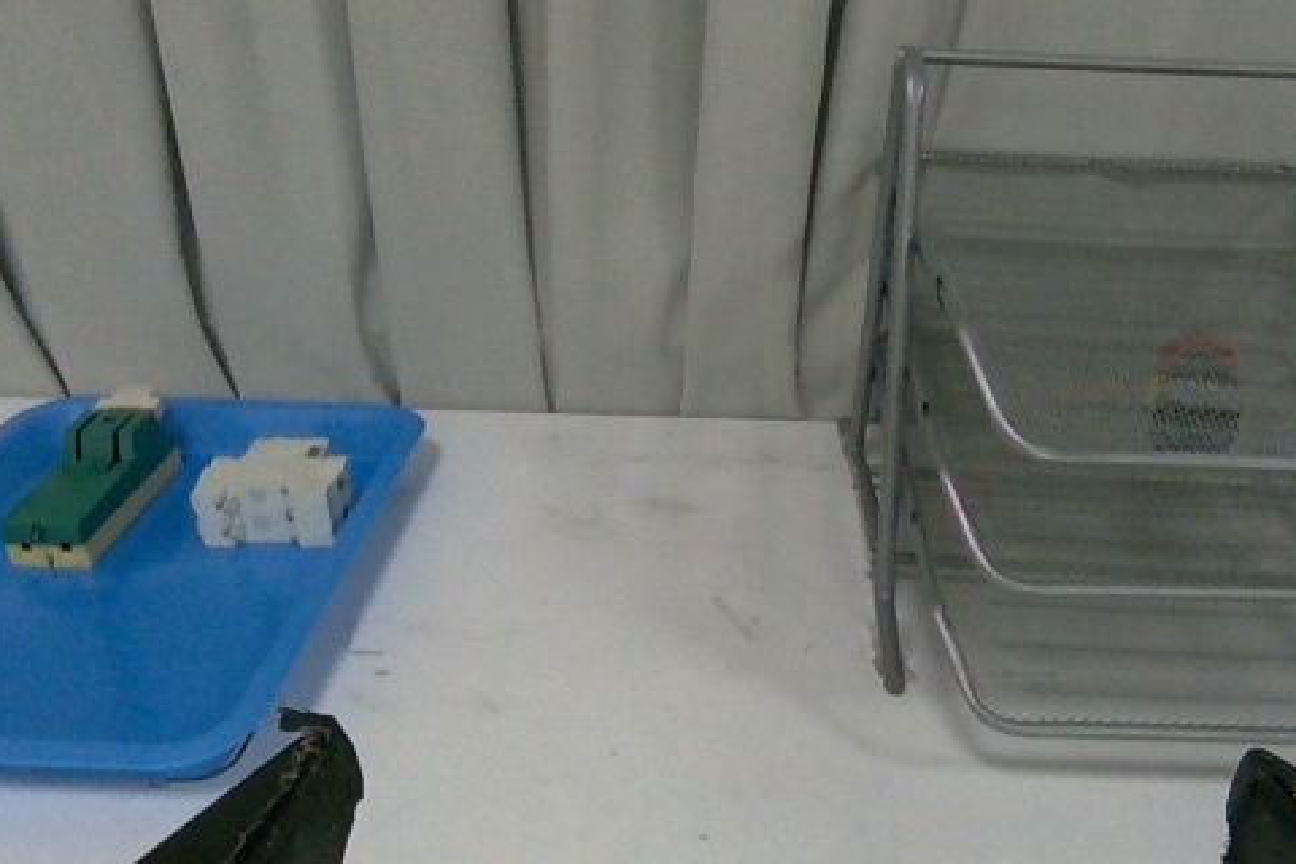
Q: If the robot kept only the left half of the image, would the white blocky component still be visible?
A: yes
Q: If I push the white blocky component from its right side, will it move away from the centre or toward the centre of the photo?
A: away from the centre
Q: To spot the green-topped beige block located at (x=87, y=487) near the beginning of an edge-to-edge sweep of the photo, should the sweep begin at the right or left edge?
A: left
